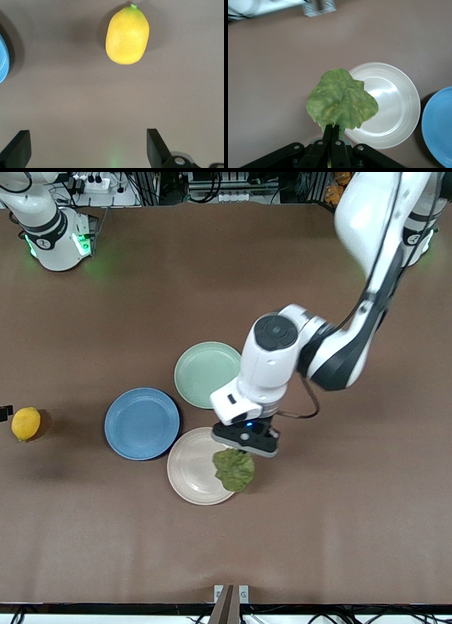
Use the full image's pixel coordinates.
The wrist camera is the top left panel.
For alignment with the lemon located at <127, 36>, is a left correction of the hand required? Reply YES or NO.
NO
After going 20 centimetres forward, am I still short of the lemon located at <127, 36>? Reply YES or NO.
NO
